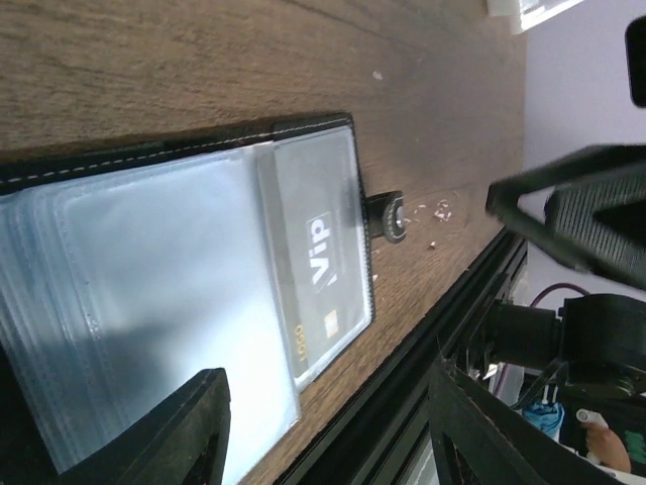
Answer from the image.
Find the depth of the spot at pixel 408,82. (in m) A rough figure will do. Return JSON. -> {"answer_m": 0.23}
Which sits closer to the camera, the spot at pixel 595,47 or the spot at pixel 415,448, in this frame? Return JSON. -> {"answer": "spot at pixel 415,448"}
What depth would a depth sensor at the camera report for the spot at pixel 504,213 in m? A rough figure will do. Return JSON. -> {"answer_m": 0.18}
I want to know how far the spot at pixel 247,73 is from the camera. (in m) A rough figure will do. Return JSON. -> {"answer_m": 0.13}
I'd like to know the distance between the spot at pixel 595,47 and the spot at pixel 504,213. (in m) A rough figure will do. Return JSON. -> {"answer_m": 0.55}
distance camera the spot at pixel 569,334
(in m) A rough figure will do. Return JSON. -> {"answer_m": 0.36}
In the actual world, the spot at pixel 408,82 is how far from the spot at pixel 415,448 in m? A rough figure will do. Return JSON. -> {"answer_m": 0.25}
